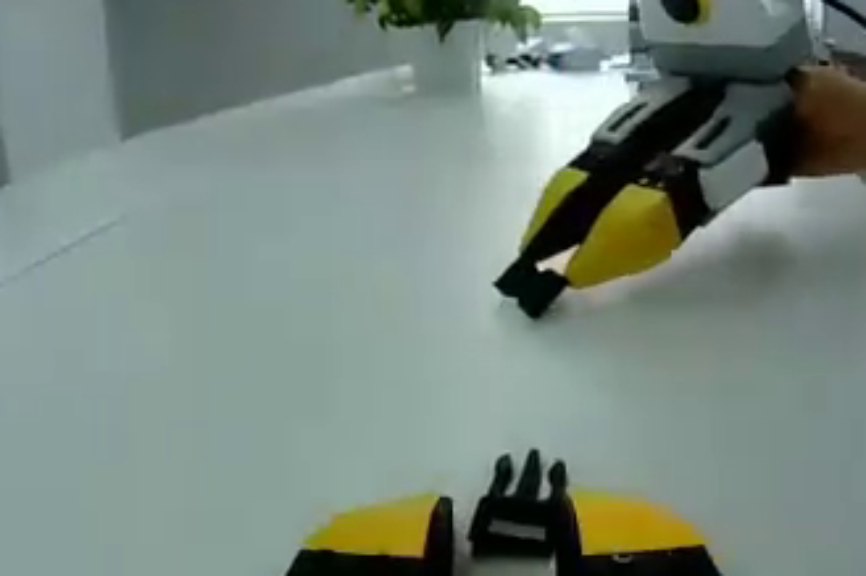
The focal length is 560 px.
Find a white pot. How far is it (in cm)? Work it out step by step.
Pixel: (446, 64)
Edges: (409, 57), (483, 57)
Apparent size = 483 - 409 = 74 px
Physical size ≈ 13.3 cm
Depth = focal length · physical size / apparent size = 560 · 13.3 / 74 = 100.6 cm
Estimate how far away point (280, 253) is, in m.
0.298
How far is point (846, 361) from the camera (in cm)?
16.5
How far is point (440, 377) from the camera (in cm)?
18.4
